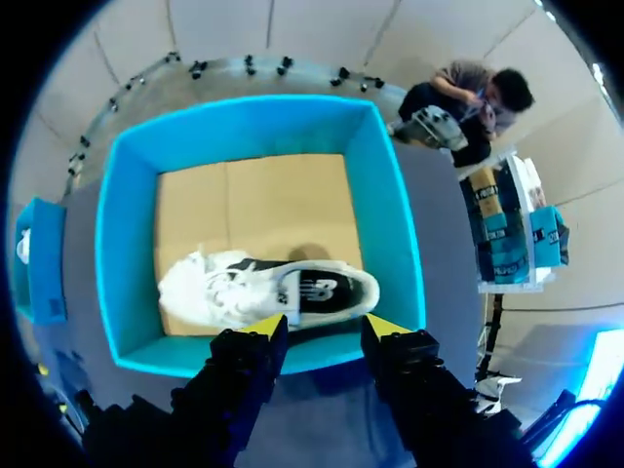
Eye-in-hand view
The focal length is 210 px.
Q1. Looking at this photo, what's the depth of the dark insole seen at 320,291?
A1. 26.7 cm.

Q2. Please tell me the depth of the surface at 385,80 as seen from the camera.
A2. 141.1 cm.

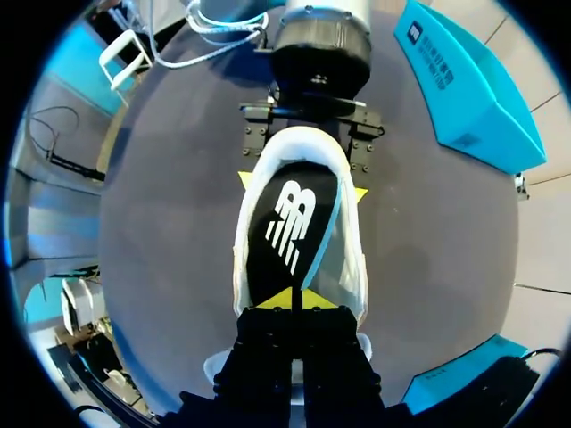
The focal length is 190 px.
Q3. Looking at this photo, what's the depth of the black insole seen at 289,223?
A3. 11.7 cm.

Q4. Please tell me the depth of the surface at 211,352 as seen from the camera.
A4. 20.8 cm.

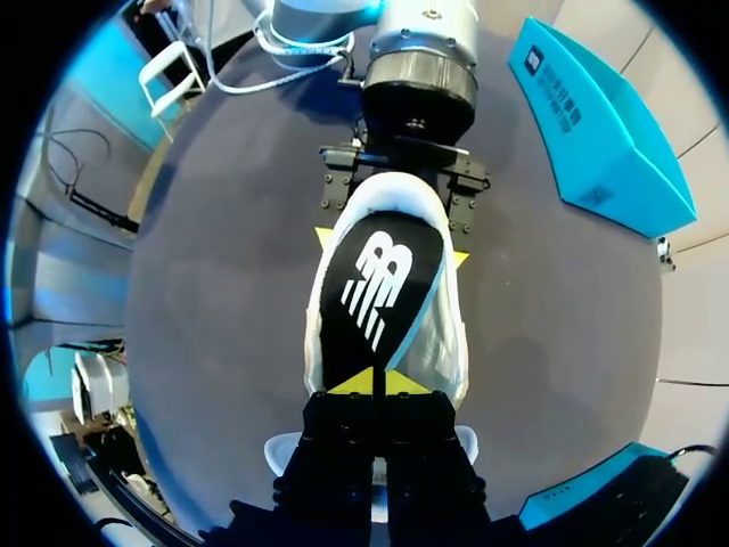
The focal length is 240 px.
Q5. Looking at this photo, what's the depth of the black insole seen at 382,285?
A5. 11.0 cm.

Q6. Please tell me the depth of the surface at 483,398 as seen from the camera.
A6. 20.5 cm.

